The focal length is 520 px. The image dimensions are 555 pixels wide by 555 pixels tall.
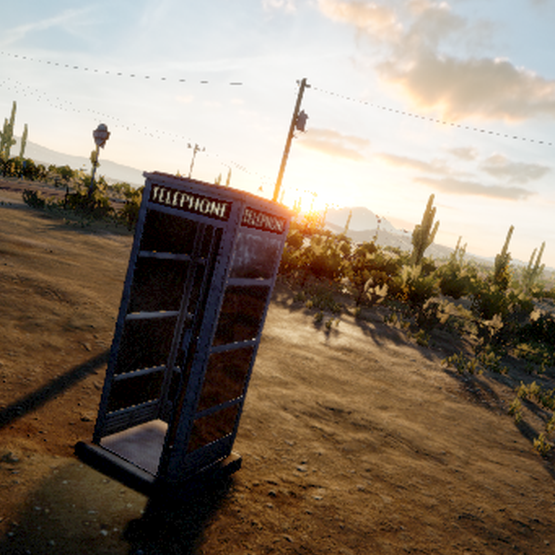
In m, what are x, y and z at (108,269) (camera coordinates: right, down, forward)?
(-4.76, -0.18, 14.48)

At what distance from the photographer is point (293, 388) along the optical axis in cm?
857

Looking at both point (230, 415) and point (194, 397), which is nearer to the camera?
point (194, 397)

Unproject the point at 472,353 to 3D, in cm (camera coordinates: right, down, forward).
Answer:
(620, 250, 1669)

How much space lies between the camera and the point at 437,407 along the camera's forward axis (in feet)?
31.5

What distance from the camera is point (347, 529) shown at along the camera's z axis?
4703 millimetres

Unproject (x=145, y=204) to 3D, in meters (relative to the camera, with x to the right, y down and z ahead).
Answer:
(-1.15, -0.62, 4.54)

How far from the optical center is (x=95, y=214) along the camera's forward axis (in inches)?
1045

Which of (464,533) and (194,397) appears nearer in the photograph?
(194,397)

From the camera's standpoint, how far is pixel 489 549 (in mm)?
5044

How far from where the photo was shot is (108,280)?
1307cm

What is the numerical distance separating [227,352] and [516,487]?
15.4 ft

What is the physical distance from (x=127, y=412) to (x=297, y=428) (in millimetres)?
2557

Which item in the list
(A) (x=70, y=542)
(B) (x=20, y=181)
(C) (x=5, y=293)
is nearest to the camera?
(A) (x=70, y=542)

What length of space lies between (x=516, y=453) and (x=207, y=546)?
20.3ft

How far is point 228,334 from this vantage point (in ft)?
14.9

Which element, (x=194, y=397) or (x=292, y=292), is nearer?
(x=194, y=397)

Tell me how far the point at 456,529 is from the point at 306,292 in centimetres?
1489

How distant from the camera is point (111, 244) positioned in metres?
19.1

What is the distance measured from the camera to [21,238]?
50.4ft

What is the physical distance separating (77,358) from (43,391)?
1.30 metres

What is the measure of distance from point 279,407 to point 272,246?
11.0 ft

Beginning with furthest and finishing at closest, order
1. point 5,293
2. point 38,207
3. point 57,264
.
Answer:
1. point 38,207
2. point 57,264
3. point 5,293
